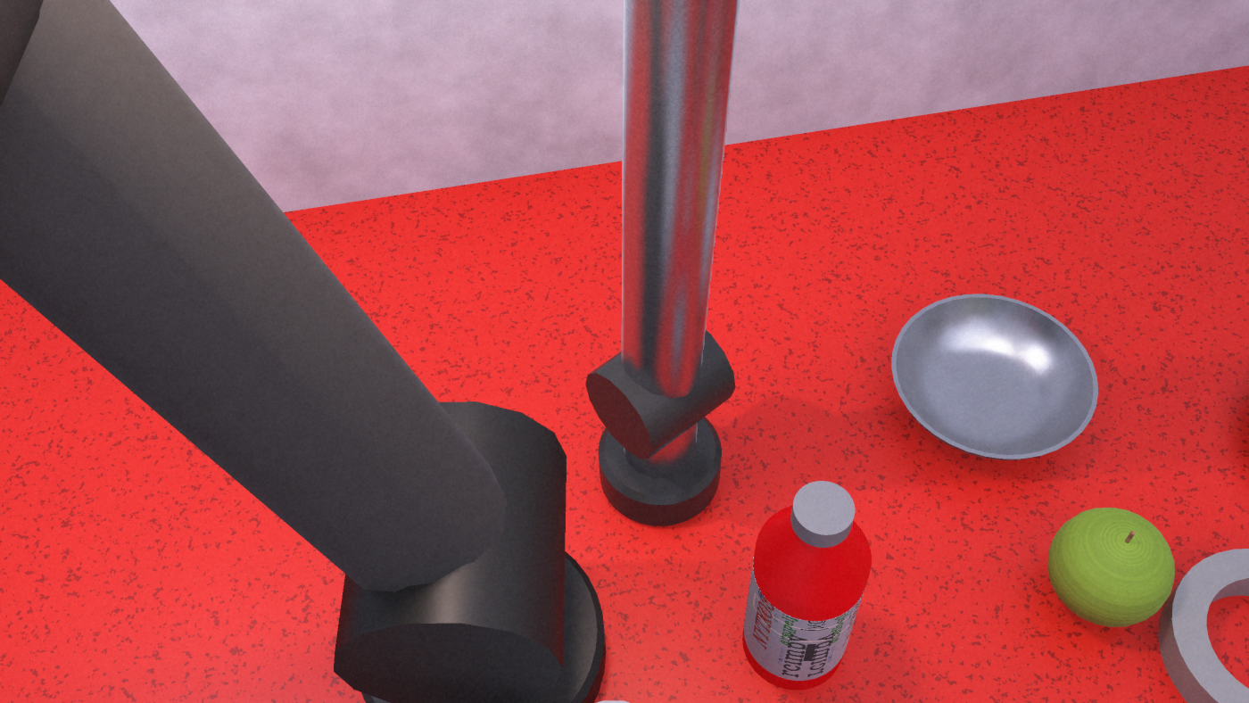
Q1. For a 7.3 centimetres opening, is the bowl narrow enough?
A. No B. Yes
A1. A

Q2. So how far is the bowl seen at <994, 376> from the bottle seen at <806, 588>?
A. 246.8 centimetres B. 120.8 centimetres C. 29.0 centimetres D. 59.2 centimetres
A2. C

Q3. Okay, the bottle versus the bowl: which one's closer to the camera?
A. the bottle B. the bowl
A3. A

